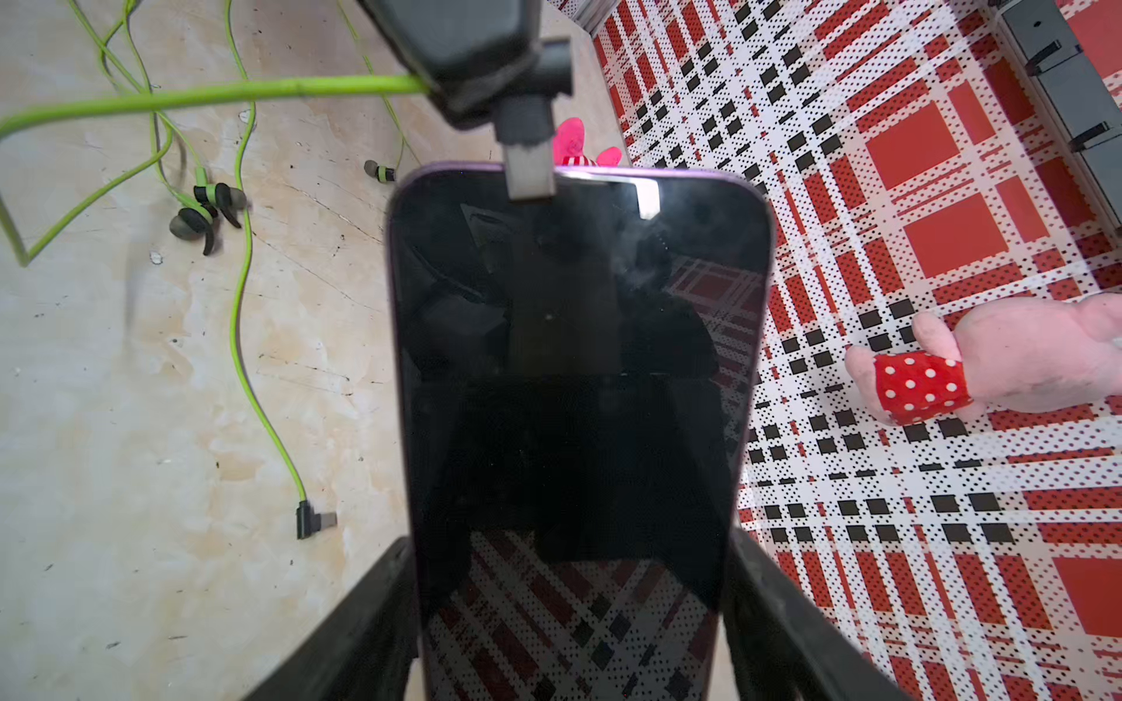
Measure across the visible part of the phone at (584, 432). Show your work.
Actual span ≈ 7.0 cm
Opposite edges: (403, 432), (744, 432)
Span in pixels = 744 - 403 = 341 px
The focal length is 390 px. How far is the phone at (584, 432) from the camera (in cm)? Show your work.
Depth = focal length · actual span / span in pixels = 390 · 7.0 / 341 = 8.0 cm
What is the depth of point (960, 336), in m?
0.386
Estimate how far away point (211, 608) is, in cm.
20.5
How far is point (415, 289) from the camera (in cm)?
7.4
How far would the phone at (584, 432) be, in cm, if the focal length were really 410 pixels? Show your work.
Depth = focal length · actual span / span in pixels = 410 · 7.0 / 341 = 8.4 cm
